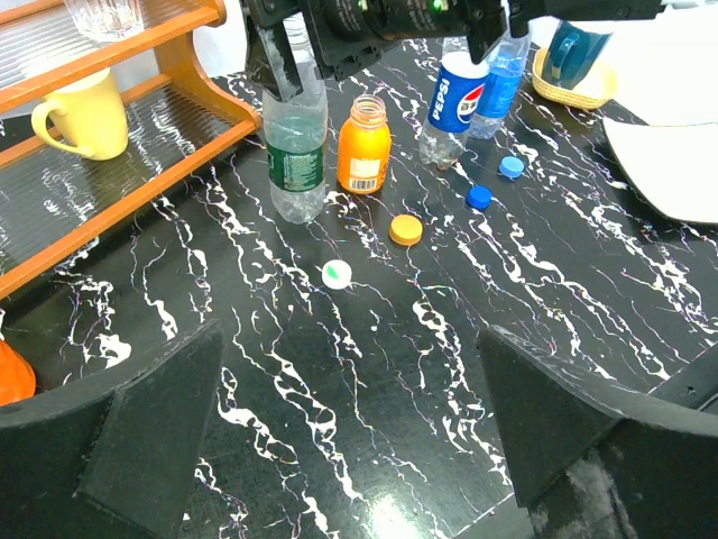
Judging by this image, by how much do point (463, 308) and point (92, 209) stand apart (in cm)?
44.8

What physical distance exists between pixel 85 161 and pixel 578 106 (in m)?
0.760

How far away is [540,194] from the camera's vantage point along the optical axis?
0.608 m

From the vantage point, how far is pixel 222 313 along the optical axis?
453 mm

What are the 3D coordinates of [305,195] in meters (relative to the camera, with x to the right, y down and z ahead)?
(-0.062, -0.087, 0.492)

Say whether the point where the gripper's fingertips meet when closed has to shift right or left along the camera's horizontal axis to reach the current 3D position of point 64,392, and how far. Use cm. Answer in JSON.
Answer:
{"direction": "left", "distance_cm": 5.5}

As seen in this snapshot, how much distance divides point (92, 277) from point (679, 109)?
0.932m

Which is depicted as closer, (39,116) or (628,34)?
(39,116)

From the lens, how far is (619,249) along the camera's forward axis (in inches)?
22.17

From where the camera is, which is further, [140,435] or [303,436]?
[303,436]

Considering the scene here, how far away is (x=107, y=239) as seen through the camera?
492 mm

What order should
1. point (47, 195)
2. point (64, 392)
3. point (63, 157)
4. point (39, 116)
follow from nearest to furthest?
point (64, 392)
point (39, 116)
point (47, 195)
point (63, 157)

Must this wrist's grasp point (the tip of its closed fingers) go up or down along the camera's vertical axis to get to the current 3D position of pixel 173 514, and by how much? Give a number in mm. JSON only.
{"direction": "down", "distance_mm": 41}

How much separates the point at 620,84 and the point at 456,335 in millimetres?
669

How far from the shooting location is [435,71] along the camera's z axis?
0.772m

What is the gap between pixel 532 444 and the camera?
0.107 m

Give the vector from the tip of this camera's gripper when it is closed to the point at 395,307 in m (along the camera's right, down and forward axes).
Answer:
(0.040, 0.017, 0.330)

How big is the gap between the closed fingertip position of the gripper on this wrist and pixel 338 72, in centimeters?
23.6

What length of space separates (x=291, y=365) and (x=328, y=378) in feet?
0.127

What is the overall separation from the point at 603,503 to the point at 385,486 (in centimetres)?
33.0

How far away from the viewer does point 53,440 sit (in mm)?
64

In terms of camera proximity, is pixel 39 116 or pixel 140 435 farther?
pixel 39 116

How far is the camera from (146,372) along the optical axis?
3.69 inches

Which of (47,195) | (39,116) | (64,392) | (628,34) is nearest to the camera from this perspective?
(64,392)

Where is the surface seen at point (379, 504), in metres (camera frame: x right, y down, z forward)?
(0.016, 0.194, 0.365)

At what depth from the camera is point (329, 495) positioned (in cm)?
36.5

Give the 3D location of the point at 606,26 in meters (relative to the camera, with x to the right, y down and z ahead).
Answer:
(0.388, -0.390, 0.682)
